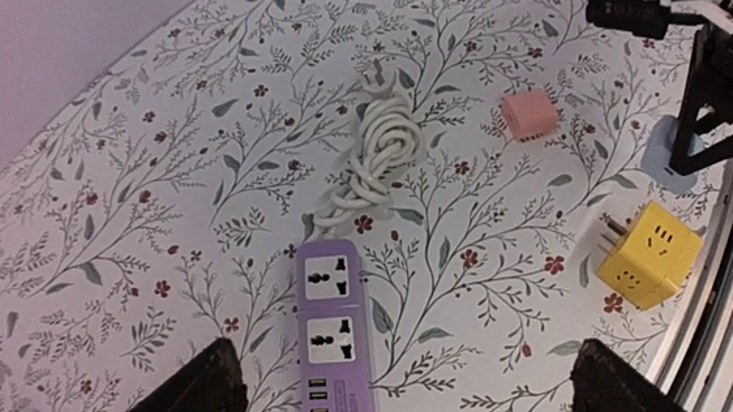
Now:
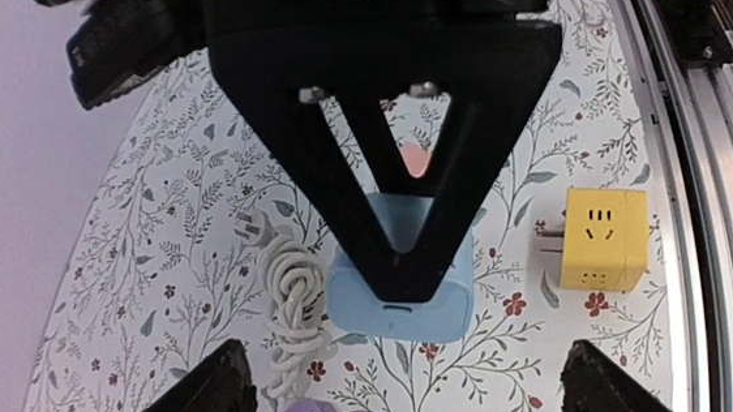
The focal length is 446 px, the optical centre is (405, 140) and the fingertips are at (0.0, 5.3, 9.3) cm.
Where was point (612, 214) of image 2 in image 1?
[672, 239]
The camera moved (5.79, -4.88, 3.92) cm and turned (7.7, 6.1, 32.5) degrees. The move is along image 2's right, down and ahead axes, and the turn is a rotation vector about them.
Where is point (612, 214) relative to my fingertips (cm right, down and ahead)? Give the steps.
In image 1: (672, 239)
Lens distortion: too large to triangulate
Depth by eye ≈ 27.9 cm
Right of the camera ≈ 14.1 cm
Down from the camera ≈ 5.1 cm
Offset = (right, down, depth) − fingertips = (14.1, 5.1, 27.9) − (0.0, 5.3, 9.3) = (14.1, -0.2, 18.6) cm
Would the fingertips close on that exact spot? no
